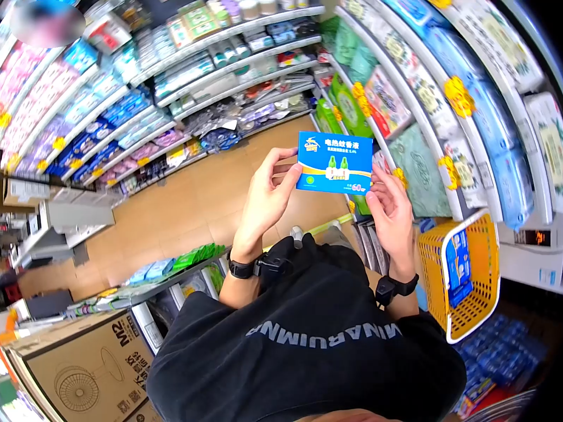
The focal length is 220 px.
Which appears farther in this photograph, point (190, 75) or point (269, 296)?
point (190, 75)

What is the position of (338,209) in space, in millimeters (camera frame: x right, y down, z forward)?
(430, -8, 1615)

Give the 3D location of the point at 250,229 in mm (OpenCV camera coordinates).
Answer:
(-47, 28, 322)

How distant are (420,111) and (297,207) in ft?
3.625

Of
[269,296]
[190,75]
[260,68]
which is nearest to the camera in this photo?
[269,296]

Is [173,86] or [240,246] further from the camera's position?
[173,86]

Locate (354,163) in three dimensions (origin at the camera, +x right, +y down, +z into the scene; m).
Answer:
(0.122, -0.077, 0.343)

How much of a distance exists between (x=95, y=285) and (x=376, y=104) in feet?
9.310

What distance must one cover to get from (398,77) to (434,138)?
0.224 m

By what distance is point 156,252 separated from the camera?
167.8 cm

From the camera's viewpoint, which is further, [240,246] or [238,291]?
[238,291]

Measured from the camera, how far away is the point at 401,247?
1.016 feet

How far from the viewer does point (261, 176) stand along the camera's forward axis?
12.82 inches

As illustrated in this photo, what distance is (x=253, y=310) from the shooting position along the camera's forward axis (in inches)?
13.60

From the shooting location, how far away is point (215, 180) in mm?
1597

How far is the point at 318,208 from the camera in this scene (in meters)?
1.559

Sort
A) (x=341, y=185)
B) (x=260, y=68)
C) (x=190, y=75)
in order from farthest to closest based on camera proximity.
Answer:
1. (x=260, y=68)
2. (x=190, y=75)
3. (x=341, y=185)

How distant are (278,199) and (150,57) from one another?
820mm

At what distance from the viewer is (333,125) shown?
50.09 inches

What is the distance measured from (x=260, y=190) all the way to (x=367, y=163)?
18.5 centimetres

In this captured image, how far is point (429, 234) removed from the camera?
646 millimetres

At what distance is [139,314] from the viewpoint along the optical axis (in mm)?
370

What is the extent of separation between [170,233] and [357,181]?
1.667m
